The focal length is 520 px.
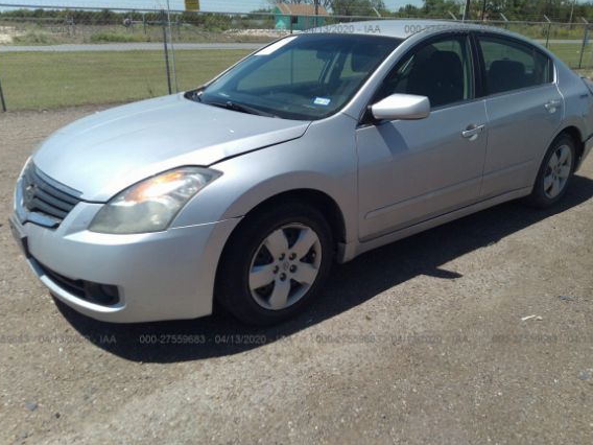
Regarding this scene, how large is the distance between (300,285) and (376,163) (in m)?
0.88

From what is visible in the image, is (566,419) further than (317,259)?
No

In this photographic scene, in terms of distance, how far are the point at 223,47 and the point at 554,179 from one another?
17282 millimetres

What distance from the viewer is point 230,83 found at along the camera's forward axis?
3993mm

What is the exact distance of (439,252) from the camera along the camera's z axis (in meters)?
4.06

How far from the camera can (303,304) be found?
315 cm

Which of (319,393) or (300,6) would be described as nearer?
(319,393)

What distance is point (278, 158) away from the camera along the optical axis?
2.82 meters

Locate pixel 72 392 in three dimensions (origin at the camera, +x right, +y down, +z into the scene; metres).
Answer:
(-1.07, 0.81, 2.55)

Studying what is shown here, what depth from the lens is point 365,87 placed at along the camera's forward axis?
10.6 ft

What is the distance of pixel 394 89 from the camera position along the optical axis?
133 inches

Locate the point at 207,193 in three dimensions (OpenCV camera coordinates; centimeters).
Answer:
(-44, -14, 259)

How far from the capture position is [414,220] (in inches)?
143

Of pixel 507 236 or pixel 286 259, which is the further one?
pixel 507 236

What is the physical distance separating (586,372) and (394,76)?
6.71 ft

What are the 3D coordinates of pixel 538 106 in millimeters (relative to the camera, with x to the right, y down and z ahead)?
(2011, -968, 4294)

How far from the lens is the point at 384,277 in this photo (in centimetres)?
366

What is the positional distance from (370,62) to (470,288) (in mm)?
1654

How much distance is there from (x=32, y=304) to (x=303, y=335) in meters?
1.69

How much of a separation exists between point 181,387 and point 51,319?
1.06 metres

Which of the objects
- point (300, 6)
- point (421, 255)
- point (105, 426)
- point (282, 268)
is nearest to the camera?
point (105, 426)

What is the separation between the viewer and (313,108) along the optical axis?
3258 millimetres

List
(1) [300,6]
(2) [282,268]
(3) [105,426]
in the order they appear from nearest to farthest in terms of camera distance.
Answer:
(3) [105,426] < (2) [282,268] < (1) [300,6]
